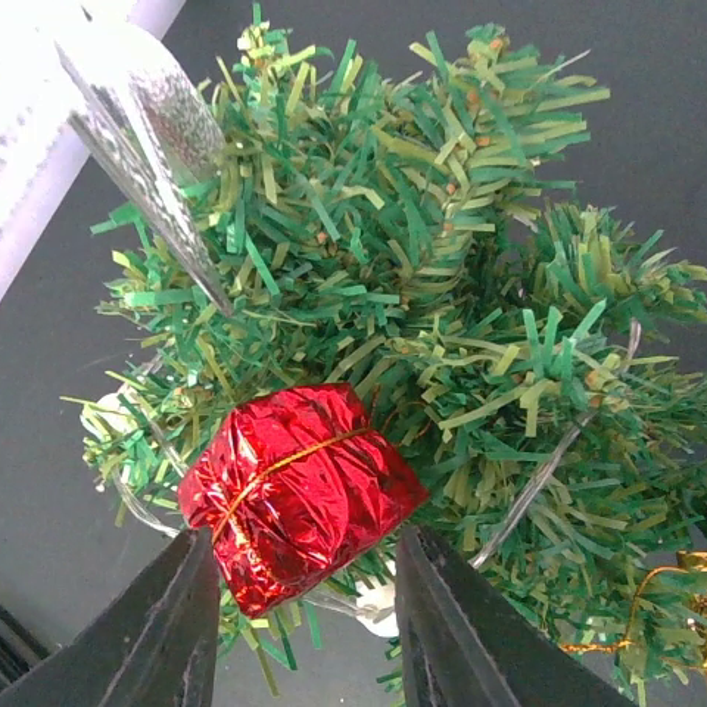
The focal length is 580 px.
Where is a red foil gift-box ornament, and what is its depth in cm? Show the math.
Location: (298, 486)
Edge pixels: (236, 408), (344, 565)
Size in pixels = sqrt((344 - 236)^2 + (565 - 408)^2) = 191 px
Real size ≈ 3.5 cm
Depth = focal length * real size / size in pixels = 580 * 3.5 / 191 = 10.6 cm
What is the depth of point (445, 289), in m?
0.140
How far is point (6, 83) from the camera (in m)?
0.610
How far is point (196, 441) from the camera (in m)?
0.132
